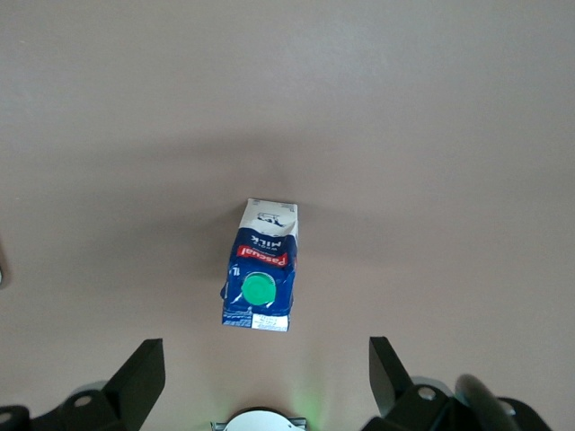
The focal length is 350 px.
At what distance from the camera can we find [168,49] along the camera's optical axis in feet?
1.506

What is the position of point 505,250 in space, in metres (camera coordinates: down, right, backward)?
(0.054, 0.354, -0.566)

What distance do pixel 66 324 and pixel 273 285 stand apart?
46.6 cm

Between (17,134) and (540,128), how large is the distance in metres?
0.754

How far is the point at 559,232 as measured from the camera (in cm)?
55.7

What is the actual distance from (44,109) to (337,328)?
1.852ft

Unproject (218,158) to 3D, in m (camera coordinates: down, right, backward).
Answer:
(-0.085, -0.104, -0.508)

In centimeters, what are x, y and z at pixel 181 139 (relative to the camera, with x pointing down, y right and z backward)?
(-11.1, -15.5, -49.8)

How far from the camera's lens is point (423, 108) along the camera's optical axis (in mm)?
489

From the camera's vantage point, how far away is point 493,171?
0.522 m

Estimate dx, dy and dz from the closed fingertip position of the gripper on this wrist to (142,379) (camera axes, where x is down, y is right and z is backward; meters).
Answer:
(0.000, -0.043, 0.037)

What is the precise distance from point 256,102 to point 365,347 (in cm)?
46.0

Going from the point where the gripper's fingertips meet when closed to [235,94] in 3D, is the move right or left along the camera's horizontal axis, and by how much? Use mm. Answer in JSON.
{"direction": "left", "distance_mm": 63}

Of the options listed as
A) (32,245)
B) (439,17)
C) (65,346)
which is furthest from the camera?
(65,346)

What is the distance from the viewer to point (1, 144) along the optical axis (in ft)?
1.627

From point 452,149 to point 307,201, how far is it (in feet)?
0.743

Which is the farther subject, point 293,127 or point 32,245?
point 32,245

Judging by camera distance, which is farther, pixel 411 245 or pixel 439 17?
pixel 411 245

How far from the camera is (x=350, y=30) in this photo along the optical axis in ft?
1.493

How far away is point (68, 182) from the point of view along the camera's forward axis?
0.516 m

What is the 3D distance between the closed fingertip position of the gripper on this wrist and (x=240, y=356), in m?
0.510

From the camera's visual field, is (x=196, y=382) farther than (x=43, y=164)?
Yes

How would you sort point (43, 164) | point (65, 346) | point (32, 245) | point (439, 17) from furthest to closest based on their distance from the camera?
point (65, 346) > point (32, 245) > point (43, 164) > point (439, 17)

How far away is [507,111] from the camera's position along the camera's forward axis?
0.493 m

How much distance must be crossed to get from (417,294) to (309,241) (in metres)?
0.212

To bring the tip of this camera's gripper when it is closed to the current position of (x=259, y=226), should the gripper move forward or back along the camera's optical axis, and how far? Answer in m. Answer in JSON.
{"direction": "forward", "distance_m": 0.275}

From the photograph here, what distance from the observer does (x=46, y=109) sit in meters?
0.482
